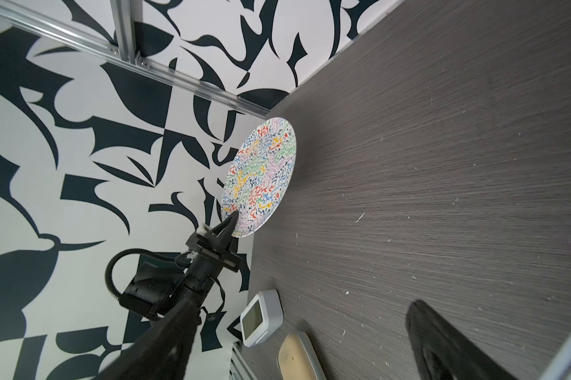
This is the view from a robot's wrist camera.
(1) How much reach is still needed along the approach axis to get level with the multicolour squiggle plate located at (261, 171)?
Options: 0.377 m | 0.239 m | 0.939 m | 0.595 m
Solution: 0.377 m
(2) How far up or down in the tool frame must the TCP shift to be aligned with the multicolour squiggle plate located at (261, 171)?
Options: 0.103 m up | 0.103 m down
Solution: 0.103 m down
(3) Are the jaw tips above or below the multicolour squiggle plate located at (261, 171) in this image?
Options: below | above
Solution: below
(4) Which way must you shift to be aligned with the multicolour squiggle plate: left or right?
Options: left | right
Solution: left
